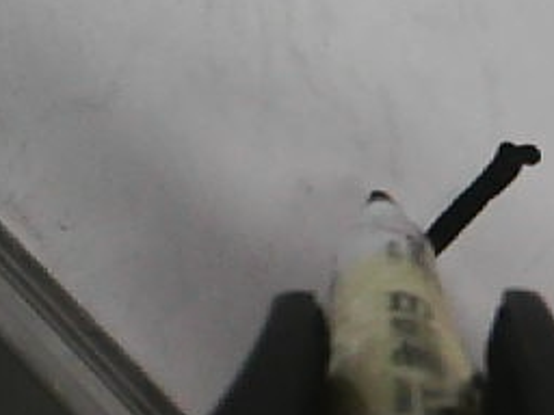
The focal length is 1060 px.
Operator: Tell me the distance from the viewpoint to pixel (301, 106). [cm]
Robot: 20.9 cm
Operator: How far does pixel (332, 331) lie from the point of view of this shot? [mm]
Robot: 106 mm
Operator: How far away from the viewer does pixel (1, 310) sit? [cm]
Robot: 25.4 cm
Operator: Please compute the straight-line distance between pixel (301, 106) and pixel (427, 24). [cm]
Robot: 3.1 cm
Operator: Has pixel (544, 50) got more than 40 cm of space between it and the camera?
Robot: nope
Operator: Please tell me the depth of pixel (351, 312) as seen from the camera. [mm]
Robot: 111 mm
